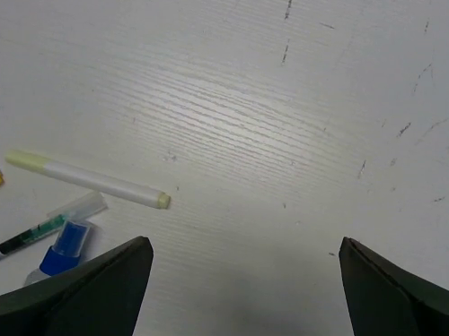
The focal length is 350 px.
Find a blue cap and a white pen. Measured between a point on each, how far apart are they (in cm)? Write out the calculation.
Blue cap: pixel (63, 255), depth ≈ 24.3 cm
White pen: pixel (39, 164), depth ≈ 26.0 cm
Offset across the image ≈ 7.2 cm
Depth offset = 26.0 - 24.3 = 1.7 cm
Distance = √(offset across the image² + depth offset²) = √(7.2² + 1.7²) = 7.4 cm
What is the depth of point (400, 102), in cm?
26.3
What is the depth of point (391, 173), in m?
0.265
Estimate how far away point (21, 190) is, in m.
0.262
